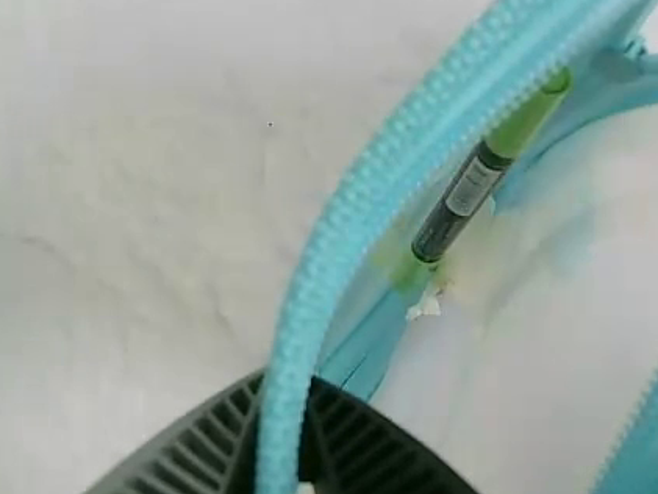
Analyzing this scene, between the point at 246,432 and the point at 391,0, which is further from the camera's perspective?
the point at 391,0

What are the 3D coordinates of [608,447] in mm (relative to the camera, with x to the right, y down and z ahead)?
(111, 80, 283)

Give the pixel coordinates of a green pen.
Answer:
(479, 186)

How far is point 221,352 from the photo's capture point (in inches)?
11.46

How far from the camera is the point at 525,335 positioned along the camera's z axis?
0.288 metres

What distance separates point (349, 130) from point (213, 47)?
6.9cm

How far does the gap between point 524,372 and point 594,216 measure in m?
0.070

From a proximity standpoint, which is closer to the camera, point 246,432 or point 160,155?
point 246,432

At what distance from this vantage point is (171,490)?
0.098 meters

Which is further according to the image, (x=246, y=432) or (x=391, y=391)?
(x=391, y=391)

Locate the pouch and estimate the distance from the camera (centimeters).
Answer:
[441, 118], 11.2 centimeters

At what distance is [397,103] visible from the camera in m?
0.296

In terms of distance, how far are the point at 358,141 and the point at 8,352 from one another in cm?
17.0

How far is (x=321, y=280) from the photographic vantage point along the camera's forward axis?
0.373 ft

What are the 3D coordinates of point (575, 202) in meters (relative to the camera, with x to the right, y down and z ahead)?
(0.101, -0.018, 0.290)

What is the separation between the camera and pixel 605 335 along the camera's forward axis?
0.286m

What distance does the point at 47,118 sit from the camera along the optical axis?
0.302 m

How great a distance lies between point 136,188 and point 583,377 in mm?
200

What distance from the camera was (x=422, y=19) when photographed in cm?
29.8
